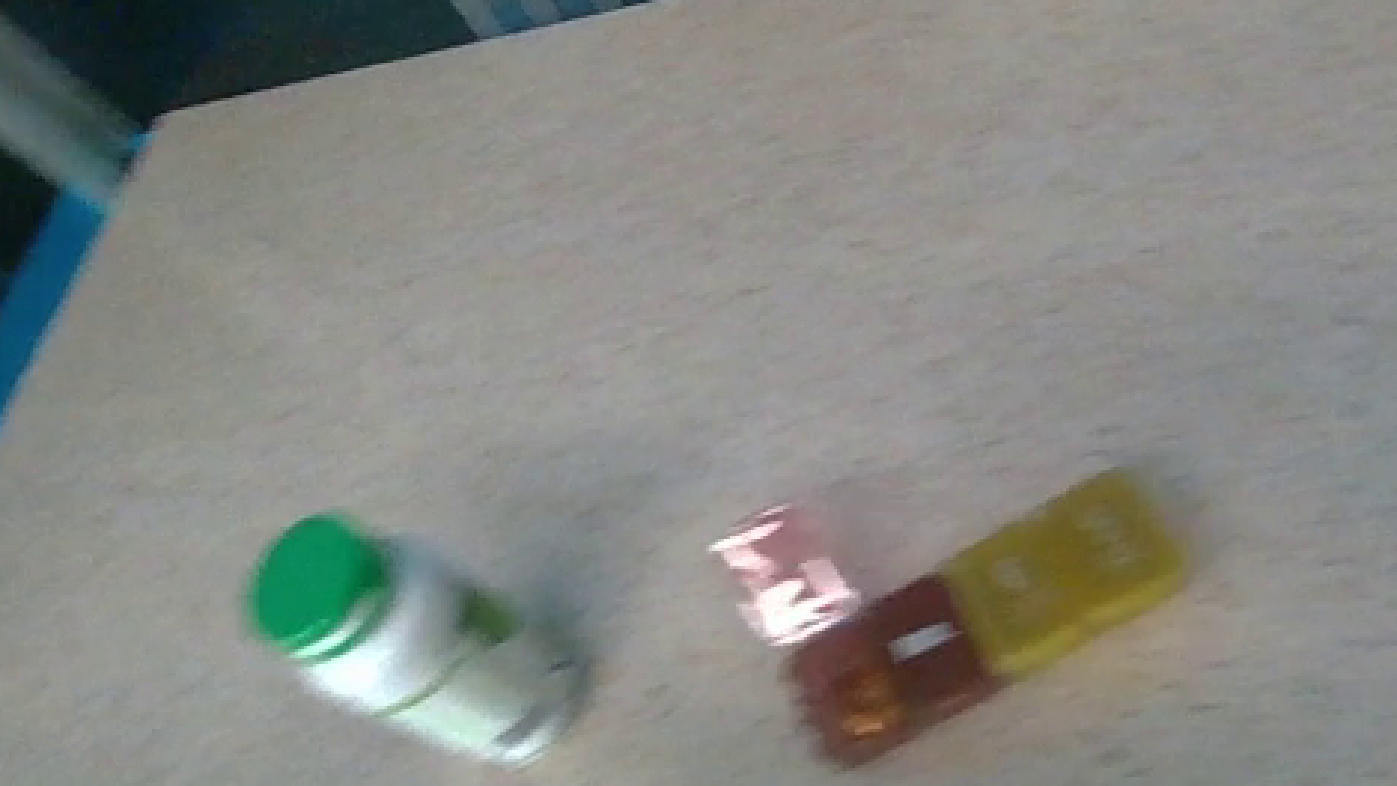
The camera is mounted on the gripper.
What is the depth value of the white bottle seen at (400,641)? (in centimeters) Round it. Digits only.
33

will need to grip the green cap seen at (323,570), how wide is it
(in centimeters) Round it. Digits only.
4

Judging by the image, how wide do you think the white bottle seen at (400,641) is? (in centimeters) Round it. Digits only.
5

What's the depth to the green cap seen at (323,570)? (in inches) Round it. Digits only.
13

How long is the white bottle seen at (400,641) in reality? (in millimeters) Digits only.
109

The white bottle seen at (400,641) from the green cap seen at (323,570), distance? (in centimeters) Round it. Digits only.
3

